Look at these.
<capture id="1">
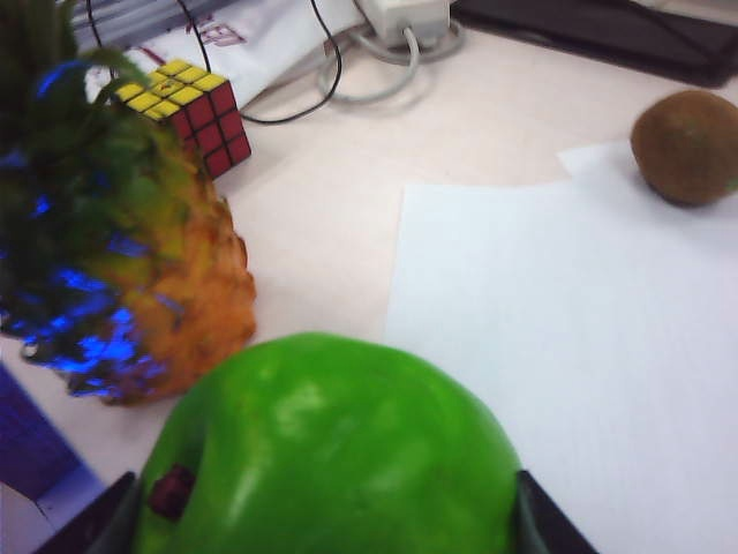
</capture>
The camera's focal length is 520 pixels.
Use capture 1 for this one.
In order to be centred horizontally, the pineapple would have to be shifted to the right.
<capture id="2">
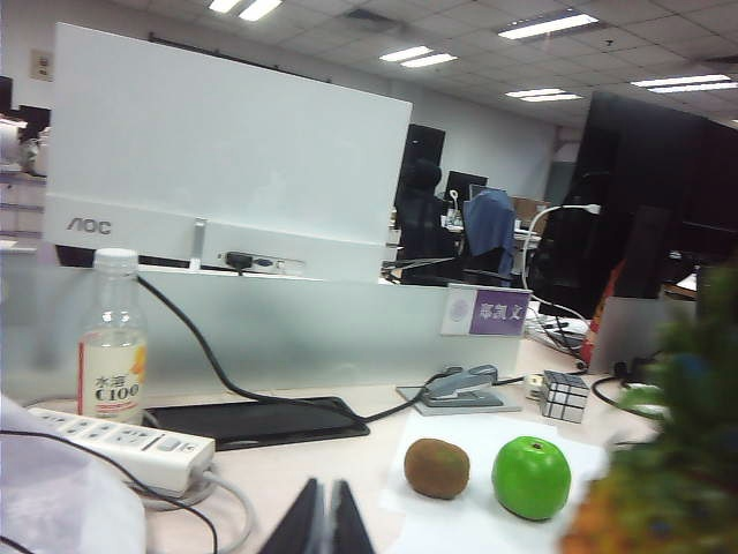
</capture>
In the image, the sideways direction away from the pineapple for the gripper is left.
